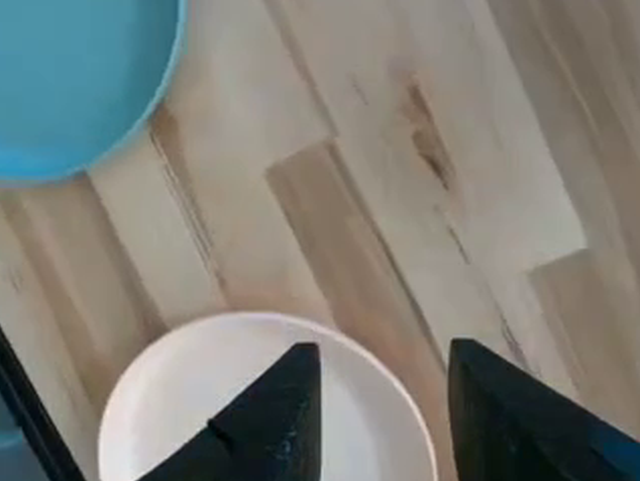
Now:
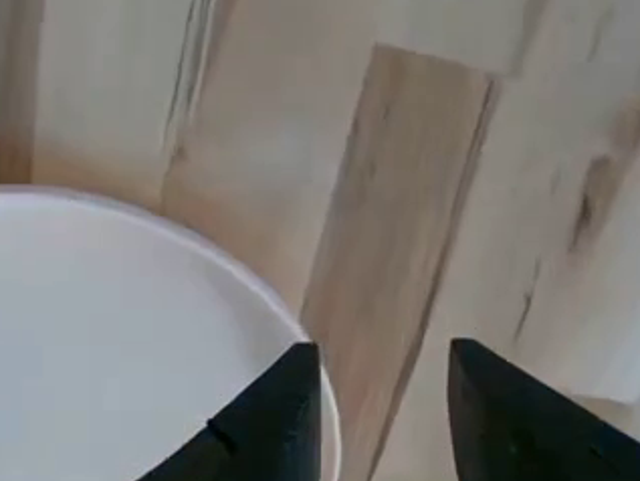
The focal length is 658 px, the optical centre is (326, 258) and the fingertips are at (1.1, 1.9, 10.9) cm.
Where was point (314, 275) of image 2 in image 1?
[326, 297]
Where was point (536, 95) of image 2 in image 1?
[352, 133]
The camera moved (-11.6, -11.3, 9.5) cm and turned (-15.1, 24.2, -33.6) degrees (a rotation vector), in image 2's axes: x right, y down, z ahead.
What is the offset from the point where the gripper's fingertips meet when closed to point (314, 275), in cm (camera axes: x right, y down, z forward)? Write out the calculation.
In image 1: (326, 297)
Lens distortion: small
With the camera's turn undone = (326, 297) rotated by (15.1, -24.2, 33.6) degrees = (72, 30)
Disparity in y = 30 - 275 = -245 px
Pixels from centre = 30 - 258 = -228 px
Depth = (focal length * move down - pixels from centre * move ahead) / disparity = (658 * (-11.3) - (-228) * 9.5) / (-245) = (-7435.4 - (-2166)) / (-245) = -5269.4 / (-245) = 21.5 cm
Right of the camera = (x - centre x) * depth / focal length = (314 - 326) * 21.5 / 658 = -0.4 cm
Down from the camera = (y - centre y) * depth / focal length = (275 - 258) * 21.5 / 658 = 0.6 cm
Offset = (right, down, depth) - fingertips = (-0.4, 0.6, 21.5) - (1.1, 1.9, 10.9) = (-1.5, -1.3, 10.6) cm
Between the fingers? no
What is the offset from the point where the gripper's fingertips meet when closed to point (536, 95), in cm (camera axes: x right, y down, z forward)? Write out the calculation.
In image 1: (352, 133)
Lens distortion: small
With the camera's turn undone = (352, 133) rotated by (15.1, -24.2, 33.6) degrees = (200, -109)
Disparity in x = 200 - 536 = -336 px
Pixels from centre = 200 - 326 = -126 px
Depth = (focal length * move right - pixels from centre * move ahead) / disparity = (658 * (-11.6) - (-126) * 9.5) / (-336) = (-7632.8 - (-1197)) / (-336) = -6435.8 / (-336) = 19.2 cm
Right of the camera = (x - centre x) * depth / focal length = (536 - 326) * 19.2 / 658 = 6.1 cm
Down from the camera = (y - centre y) * depth / focal length = (95 - 258) * 19.2 / 658 = -4.8 cm
Offset = (right, down, depth) - fingertips = (6.1, -4.8, 19.2) - (1.1, 1.9, 10.9) = (5.0, -6.7, 8.3) cm
Between the fingers? no
